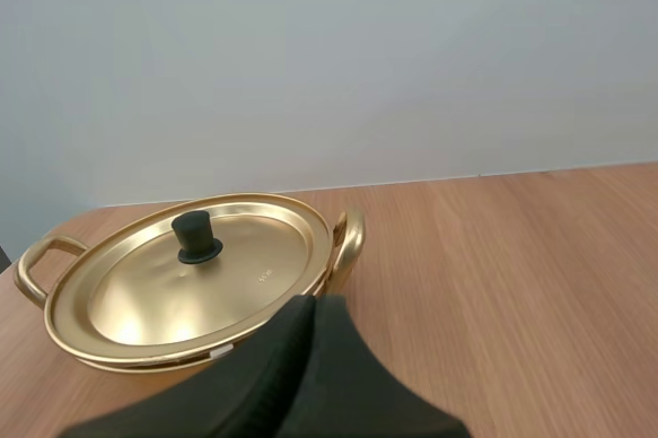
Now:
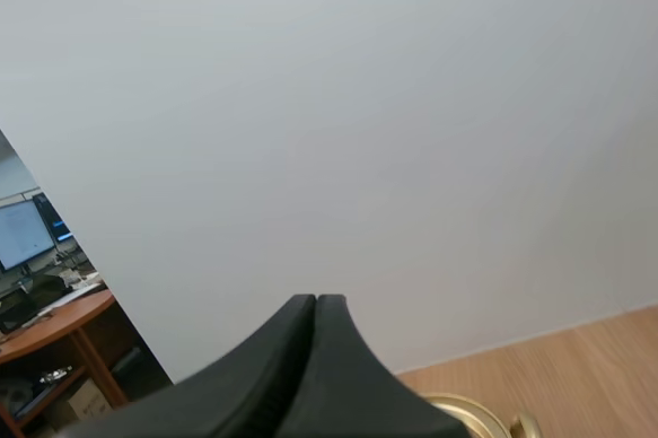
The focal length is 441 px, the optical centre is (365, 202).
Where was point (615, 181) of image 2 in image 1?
[513, 29]
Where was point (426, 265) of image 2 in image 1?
[292, 74]
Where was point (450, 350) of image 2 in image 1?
[299, 180]
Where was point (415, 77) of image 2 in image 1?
out of view
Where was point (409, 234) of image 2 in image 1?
[280, 29]
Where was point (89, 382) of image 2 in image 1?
out of view
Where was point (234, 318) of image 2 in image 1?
[39, 87]
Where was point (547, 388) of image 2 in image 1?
[386, 224]
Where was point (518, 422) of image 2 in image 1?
[344, 219]
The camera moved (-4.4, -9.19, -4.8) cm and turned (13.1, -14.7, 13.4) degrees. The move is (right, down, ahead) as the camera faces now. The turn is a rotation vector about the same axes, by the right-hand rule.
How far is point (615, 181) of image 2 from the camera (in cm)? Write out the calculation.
Match in image 1: (513, 29)
Lens distortion: small
With the camera's turn undone = (513, 29) rotated by (-13.1, 14.7, -13.4) degrees = (599, 81)
Parallax in y = 81 - 181 = -100 px
Pixels from centre = 81 - 202 = -121 px
Depth = (focal length * move down - pixels from centre * move ahead) / parallax = (441 * (-9.19) - (-121) * (-4.8)) / (-100) = (-4052.79 - 580.8) / (-100) = -4633.59 / (-100) = 46.3 cm
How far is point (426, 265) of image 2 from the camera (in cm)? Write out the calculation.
Match in image 1: (292, 74)
Lens distortion: small
With the camera's turn undone = (292, 74) rotated by (-13.1, 14.7, -13.4) degrees = (391, 185)
Parallax in y = 185 - 265 = -80 px
Pixels from centre = 185 - 202 = -17 px
Depth = (focal length * move down - pixels from centre * move ahead) / parallax = (441 * (-9.19) - (-17) * (-4.8)) / (-80) = (-4052.79 - 81.6) / (-80) = -4134.39 / (-80) = 51.7 cm
